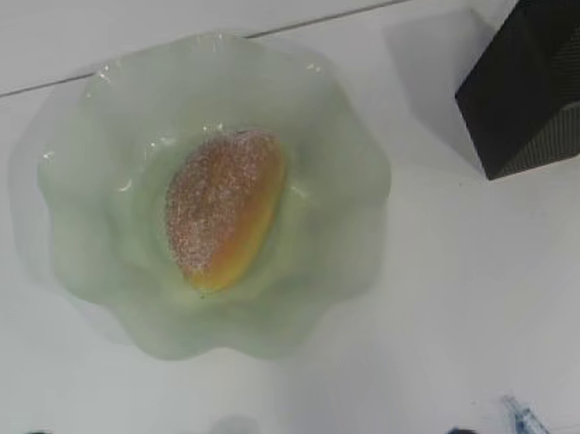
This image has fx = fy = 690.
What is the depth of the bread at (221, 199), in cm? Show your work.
True span ≈ 10.3 cm
Endpoints: (195, 286), (242, 132)
Span in pixels = √((242 − 195)² + (286 − 132)²) = 161 px
Depth = focal length × true span / span in pixels = 690 × 10.3 / 161 = 44.1 cm
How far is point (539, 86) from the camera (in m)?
0.411
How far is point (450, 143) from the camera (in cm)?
50.6
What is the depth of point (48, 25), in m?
0.510
